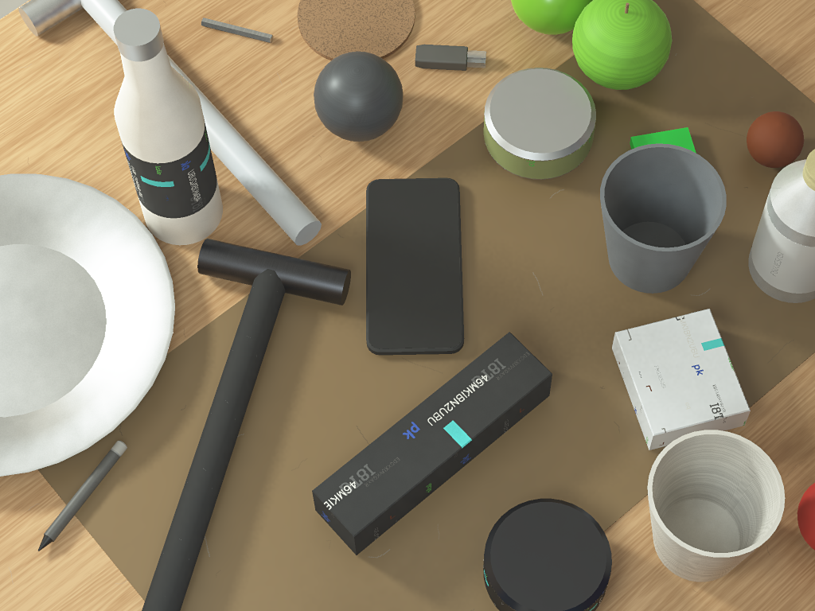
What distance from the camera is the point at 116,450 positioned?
3.980 ft

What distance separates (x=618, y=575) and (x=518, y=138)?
0.338 meters

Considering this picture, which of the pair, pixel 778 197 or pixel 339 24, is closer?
pixel 778 197

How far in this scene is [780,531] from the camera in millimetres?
1188

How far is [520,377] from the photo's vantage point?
3.942ft

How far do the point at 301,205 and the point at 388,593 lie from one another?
0.302 metres

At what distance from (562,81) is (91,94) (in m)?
0.372

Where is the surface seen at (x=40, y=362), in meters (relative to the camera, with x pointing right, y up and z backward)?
(-0.266, -0.041, -1.251)

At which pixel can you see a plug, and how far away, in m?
(448, 57), 1.363 m

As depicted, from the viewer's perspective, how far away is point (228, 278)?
4.169ft

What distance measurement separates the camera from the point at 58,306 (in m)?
1.273

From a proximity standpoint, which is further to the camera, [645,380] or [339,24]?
[339,24]

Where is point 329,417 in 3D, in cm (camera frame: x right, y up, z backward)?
(-5.6, -8.0, -123.2)

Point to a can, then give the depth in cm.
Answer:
(547,558), 114.3 cm

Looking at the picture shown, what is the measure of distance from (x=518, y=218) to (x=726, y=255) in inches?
6.21

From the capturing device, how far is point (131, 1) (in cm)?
140.9

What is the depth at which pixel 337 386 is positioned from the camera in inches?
48.95

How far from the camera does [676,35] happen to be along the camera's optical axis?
1383 millimetres

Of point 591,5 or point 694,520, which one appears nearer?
point 694,520
